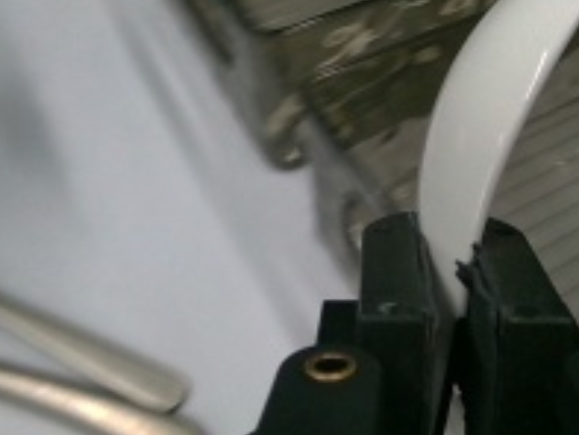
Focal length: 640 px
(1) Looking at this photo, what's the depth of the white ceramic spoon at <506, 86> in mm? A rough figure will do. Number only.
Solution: 86
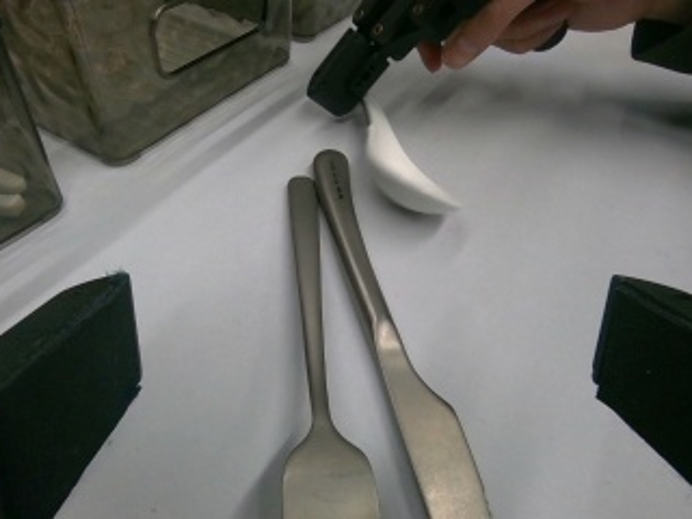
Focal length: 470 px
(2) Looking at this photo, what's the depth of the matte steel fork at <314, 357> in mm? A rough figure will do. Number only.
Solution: 161
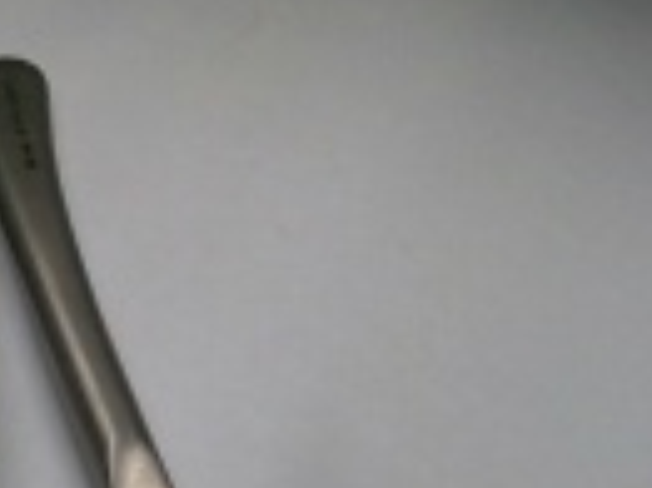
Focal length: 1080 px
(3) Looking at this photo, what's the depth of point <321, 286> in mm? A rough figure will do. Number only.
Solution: 216
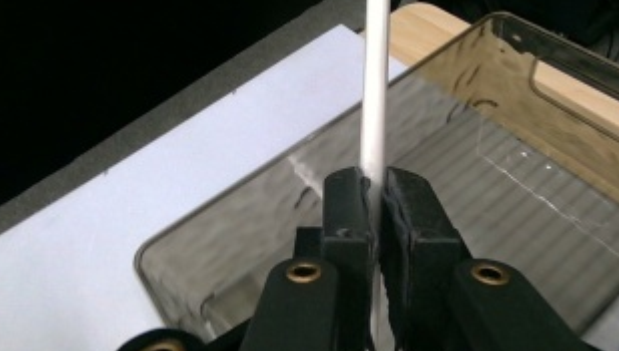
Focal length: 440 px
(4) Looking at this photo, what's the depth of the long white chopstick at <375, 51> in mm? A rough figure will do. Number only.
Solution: 111
